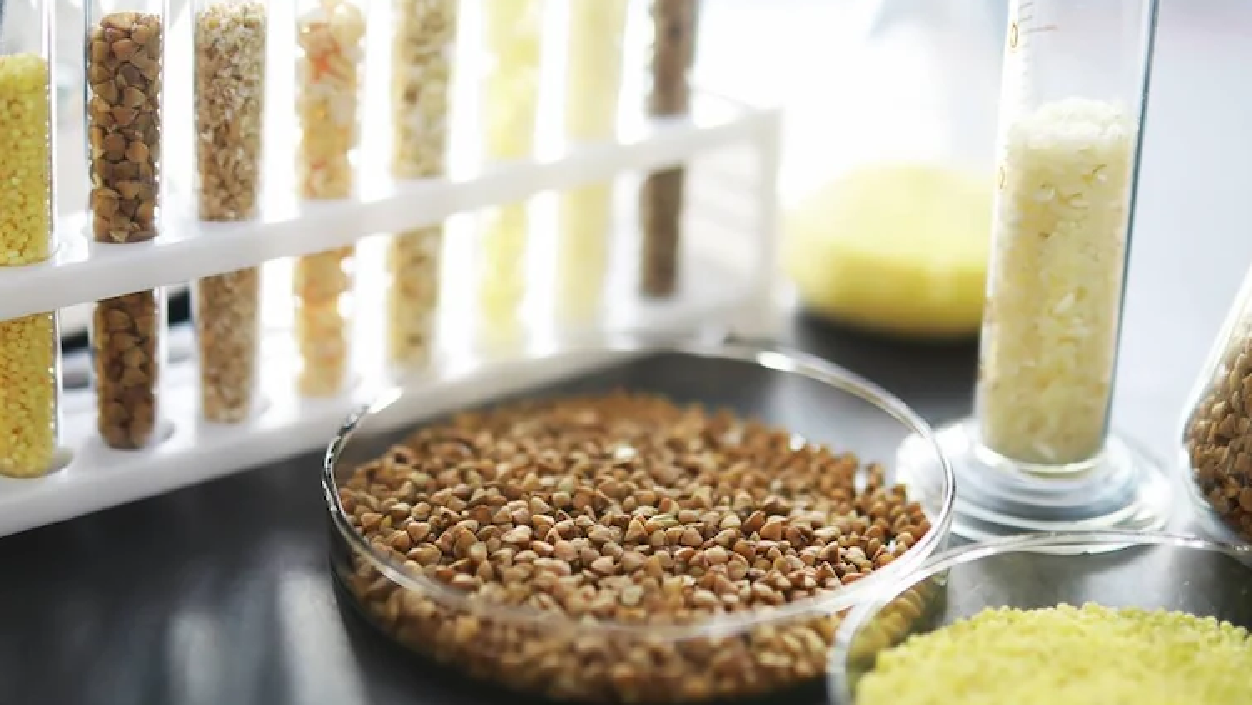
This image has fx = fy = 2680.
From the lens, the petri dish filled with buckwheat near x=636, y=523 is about 17.2 inches away.
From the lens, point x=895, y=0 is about 20.8 inches away.
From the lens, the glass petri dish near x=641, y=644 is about 15.8 inches away.
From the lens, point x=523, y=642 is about 16.0 inches away.
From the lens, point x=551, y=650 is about 15.9 inches away.
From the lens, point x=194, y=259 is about 17.7 inches away.
